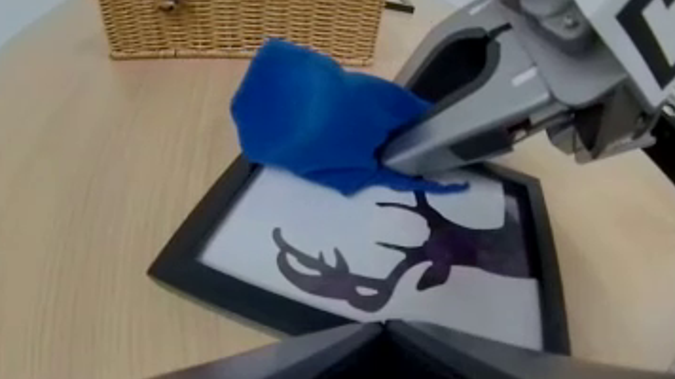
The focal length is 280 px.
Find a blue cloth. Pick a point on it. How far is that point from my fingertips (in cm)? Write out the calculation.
Where the fingertips would meet: pixel (393, 319), depth ≈ 11.0 cm
Blue cloth: pixel (317, 120), depth ≈ 13.3 cm
Ahead = object depth − fingertip depth = 13.3 − 11.0 = 2.3 cm
Right of the fingertips ≈ -3.5 cm
Down from the fingertips ≈ -8.6 cm
Distance = √(ahead² + right² + down²) = √(2.3² + (-3.5)² + (-8.6)²) = 9.6 cm
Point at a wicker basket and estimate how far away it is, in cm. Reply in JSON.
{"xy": [165, 2], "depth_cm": 20.6}
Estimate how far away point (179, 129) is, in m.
0.184
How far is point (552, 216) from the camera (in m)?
0.205
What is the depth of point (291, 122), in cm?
13.5
